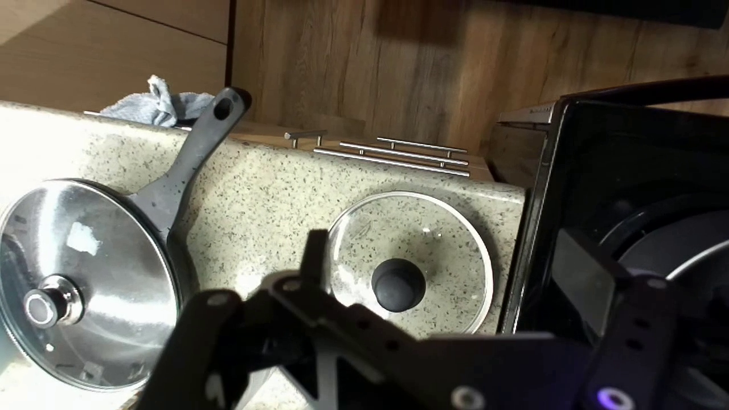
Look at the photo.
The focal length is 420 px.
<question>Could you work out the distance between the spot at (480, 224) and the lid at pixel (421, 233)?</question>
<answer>2.5 inches</answer>
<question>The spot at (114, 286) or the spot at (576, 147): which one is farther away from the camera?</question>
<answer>the spot at (114, 286)</answer>
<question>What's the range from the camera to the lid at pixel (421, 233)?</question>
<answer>17.8 inches</answer>
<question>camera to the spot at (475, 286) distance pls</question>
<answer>17.6 inches</answer>
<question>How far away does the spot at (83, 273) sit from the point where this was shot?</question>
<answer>18.6 inches</answer>
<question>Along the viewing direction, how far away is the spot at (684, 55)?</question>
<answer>42.9 inches</answer>
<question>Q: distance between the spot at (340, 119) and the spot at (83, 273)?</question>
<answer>37.7 inches</answer>
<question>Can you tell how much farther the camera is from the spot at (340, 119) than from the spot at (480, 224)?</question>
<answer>35.2 inches</answer>
